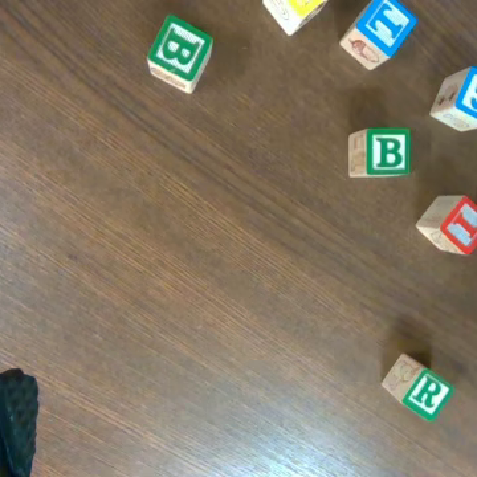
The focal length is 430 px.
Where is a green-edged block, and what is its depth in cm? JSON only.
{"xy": [429, 392], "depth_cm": 29.9}
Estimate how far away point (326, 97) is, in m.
0.301
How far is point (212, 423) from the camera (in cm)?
31.1
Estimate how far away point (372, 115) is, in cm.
30.7
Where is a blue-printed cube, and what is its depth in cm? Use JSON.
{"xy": [471, 94], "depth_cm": 28.3}
